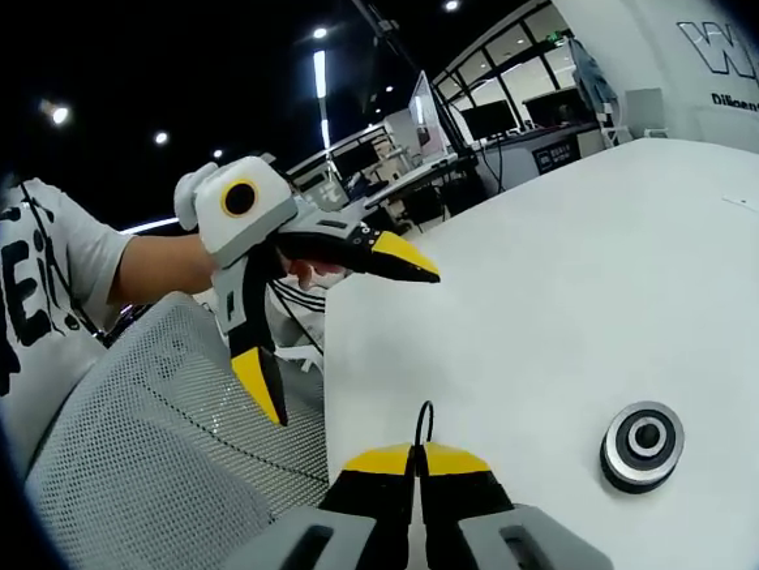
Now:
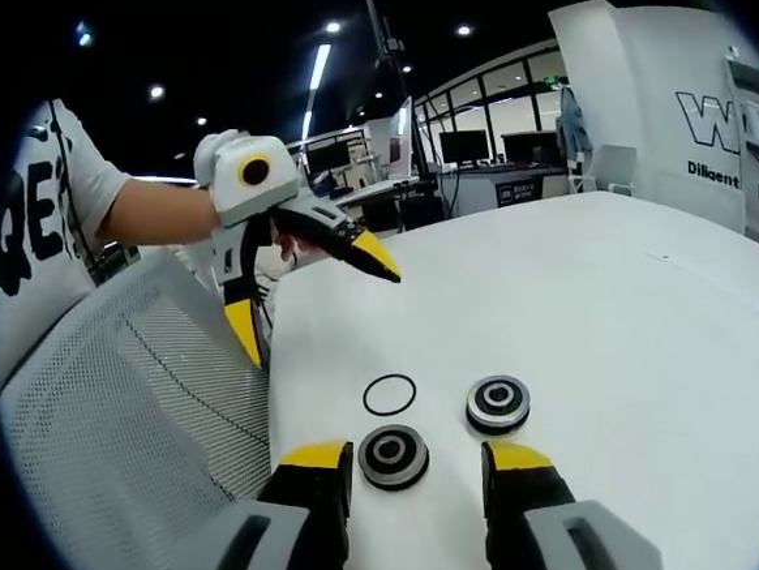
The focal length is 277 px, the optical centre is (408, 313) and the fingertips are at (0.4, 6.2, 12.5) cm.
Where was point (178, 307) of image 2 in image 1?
[203, 355]
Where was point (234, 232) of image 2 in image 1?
[233, 272]
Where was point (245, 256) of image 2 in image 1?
[249, 297]
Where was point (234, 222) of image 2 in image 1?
[231, 261]
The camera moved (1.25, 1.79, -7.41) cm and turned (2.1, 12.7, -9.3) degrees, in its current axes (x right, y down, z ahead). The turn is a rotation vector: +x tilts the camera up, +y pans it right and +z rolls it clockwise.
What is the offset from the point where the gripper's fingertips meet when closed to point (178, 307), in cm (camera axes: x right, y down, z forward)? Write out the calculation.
In image 1: (203, 355)
Lens distortion: too large to triangulate
Depth by eye ~ 21.4 cm
Right of the camera ~ -24.0 cm
Down from the camera ~ -0.7 cm
Offset = (right, down, depth) - fingertips = (-24.0, -0.7, 21.4) - (0.4, 6.2, 12.5) = (-24.4, -6.9, 8.9) cm
Between the fingers? no
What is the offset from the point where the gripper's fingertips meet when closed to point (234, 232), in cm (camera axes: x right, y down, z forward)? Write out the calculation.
In image 1: (233, 272)
Lens distortion: too large to triangulate
Depth by eye ~ 19.1 cm
Right of the camera ~ -14.6 cm
Down from the camera ~ -6.8 cm
Offset = (right, down, depth) - fingertips = (-14.6, -6.8, 19.1) - (0.4, 6.2, 12.5) = (-15.0, -13.0, 6.6) cm
Between the fingers? no
